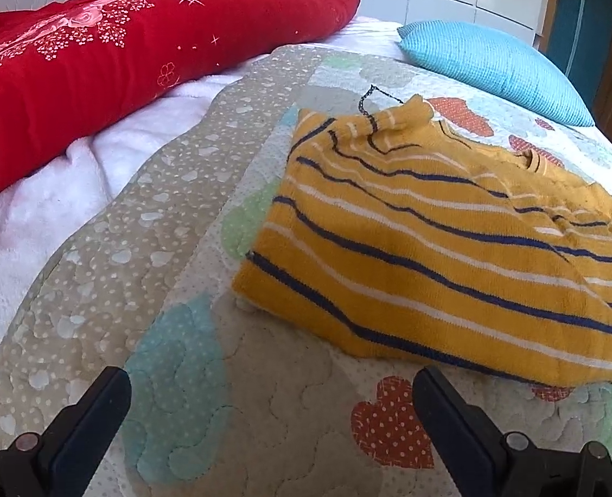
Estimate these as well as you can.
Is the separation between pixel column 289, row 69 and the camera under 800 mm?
yep
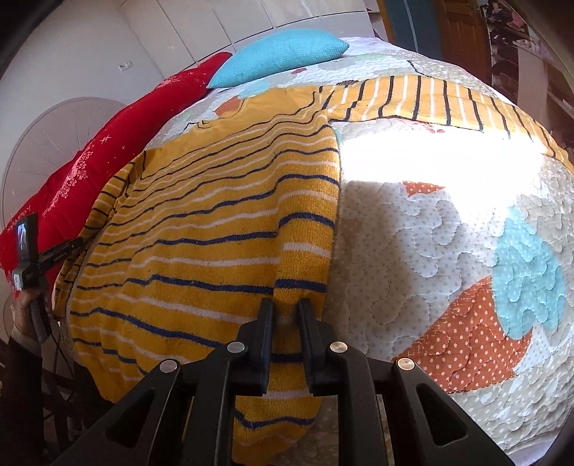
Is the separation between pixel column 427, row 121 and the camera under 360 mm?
yep
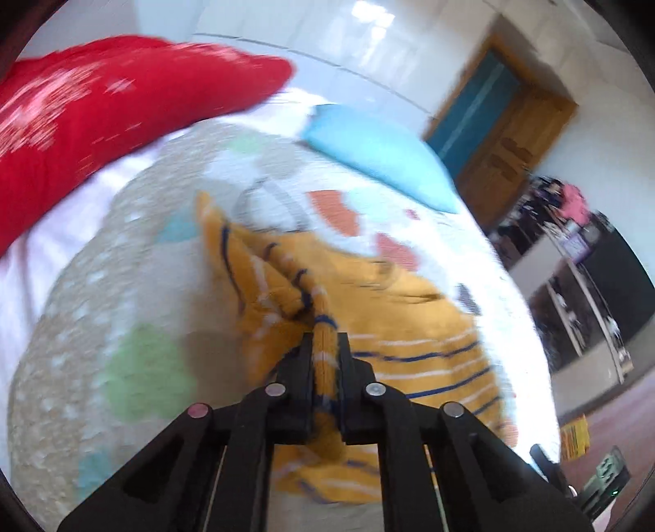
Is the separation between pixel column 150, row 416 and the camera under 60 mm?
nope
